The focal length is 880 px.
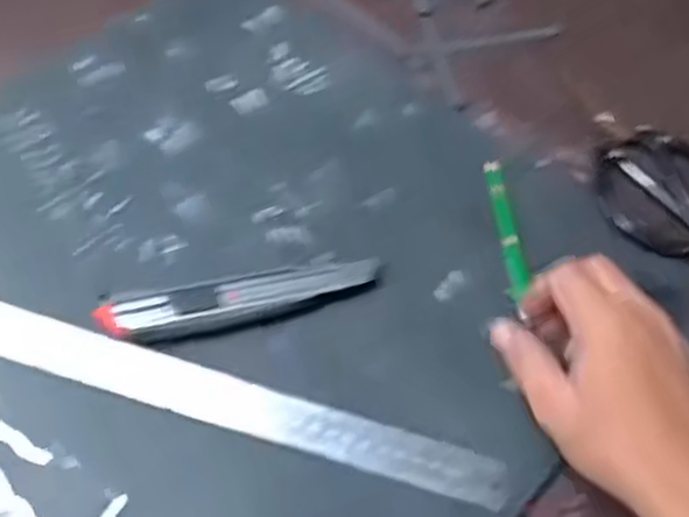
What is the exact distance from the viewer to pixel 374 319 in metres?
0.557

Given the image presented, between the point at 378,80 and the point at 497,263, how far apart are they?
0.610ft

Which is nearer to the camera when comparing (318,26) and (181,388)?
(181,388)

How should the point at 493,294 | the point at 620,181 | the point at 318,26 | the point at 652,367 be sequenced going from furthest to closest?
the point at 318,26 → the point at 620,181 → the point at 493,294 → the point at 652,367

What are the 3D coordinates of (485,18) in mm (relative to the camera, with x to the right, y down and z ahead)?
(118, -201, 732)

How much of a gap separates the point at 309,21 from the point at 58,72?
205 millimetres

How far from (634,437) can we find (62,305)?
340 millimetres

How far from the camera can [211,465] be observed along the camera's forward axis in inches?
18.71

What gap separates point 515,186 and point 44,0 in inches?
18.64

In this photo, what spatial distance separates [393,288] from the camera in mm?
564

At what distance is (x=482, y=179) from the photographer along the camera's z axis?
62.1 cm

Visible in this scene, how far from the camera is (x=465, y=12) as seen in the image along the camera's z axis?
2.416 feet

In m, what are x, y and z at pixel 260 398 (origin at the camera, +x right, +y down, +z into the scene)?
(-0.049, 0.082, 0.515)

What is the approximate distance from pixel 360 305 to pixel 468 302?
0.068 meters

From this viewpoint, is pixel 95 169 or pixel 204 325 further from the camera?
pixel 95 169

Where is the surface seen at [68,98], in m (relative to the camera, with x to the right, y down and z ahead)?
(-0.201, -0.116, 0.630)

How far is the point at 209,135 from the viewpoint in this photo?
626 mm

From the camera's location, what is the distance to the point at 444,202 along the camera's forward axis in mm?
606

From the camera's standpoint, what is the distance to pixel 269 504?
18.25 inches

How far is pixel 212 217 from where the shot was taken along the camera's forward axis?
1.902 feet

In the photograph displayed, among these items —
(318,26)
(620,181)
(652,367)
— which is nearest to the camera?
(652,367)

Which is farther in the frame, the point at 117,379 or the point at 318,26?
the point at 318,26

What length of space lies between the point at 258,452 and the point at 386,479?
0.232ft
